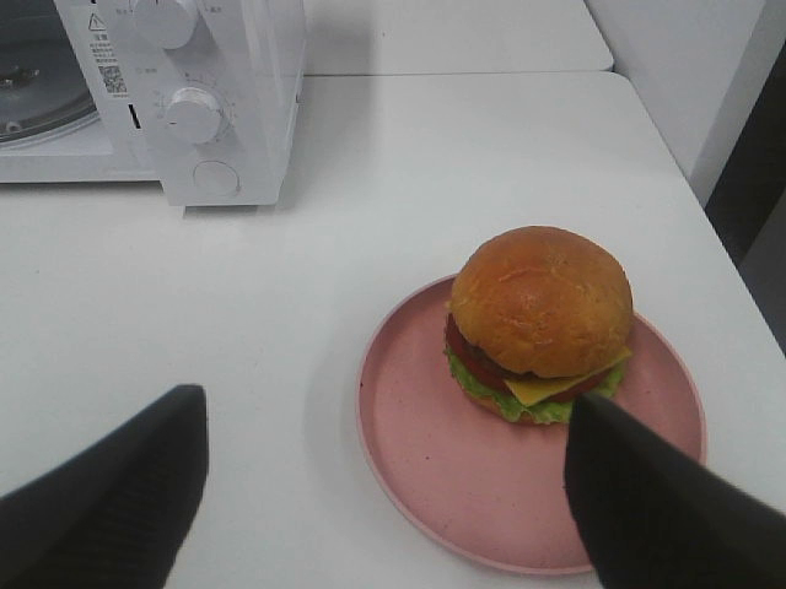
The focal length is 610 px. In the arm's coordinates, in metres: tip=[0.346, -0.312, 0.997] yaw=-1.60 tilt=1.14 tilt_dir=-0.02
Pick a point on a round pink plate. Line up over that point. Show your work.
Round pink plate: pixel (418, 471)
Going straight down, the gripper lands: below the image
Error right in the image ~ 0.019 m
Error up in the image ~ 0.107 m
Image right, in the arm's axes = (cos(yaw), sin(yaw)) = (cos(-1.60), sin(-1.60)) = (-0.029, -1.000)
Image up, in the arm's axes = (-sin(yaw), cos(yaw)) = (1.000, -0.029)
Move = error right * image right + error up * image up = 0.019 * (-0.029, -1.000) + 0.107 * (1.000, -0.029) = (0.106, -0.022) m
New position = tip + move = (0.346, -0.312) + (0.106, -0.022) = (0.452, -0.334) m
Length of the move = sqrt(0.106**2 + (-0.022)**2) = 0.108 m
Lined up to begin with (within 0.02 m)? 0.108 >= 0.02, so no
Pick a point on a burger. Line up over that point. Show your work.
Burger: pixel (540, 319)
Going straight down, the gripper lands: below the image
Error right in the image ~ 0.084 m
Error up in the image ~ 0.154 m
Image right, in the arm's axes = (cos(yaw), sin(yaw)) = (cos(-1.60), sin(-1.60)) = (-0.029, -1.000)
Image up, in the arm's axes = (-sin(yaw), cos(yaw)) = (1.000, -0.029)
Move = error right * image right + error up * image up = 0.084 * (-0.029, -1.000) + 0.154 * (1.000, -0.029) = (0.152, -0.088) m
New position = tip + move = (0.346, -0.312) + (0.152, -0.088) = (0.498, -0.400) m
Length of the move = sqrt(0.152**2 + (-0.088)**2) = 0.176 m
Lined up to begin with (within 0.02 m)? 0.176 >= 0.02, so no
